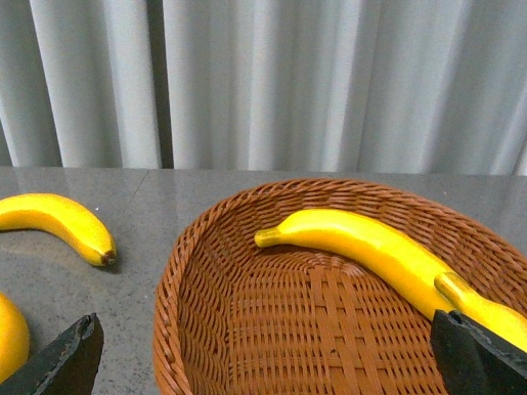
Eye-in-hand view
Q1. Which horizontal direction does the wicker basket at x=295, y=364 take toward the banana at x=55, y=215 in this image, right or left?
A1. left

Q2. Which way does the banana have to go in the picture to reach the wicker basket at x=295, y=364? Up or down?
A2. down

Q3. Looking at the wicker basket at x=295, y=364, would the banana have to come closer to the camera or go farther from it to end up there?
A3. closer

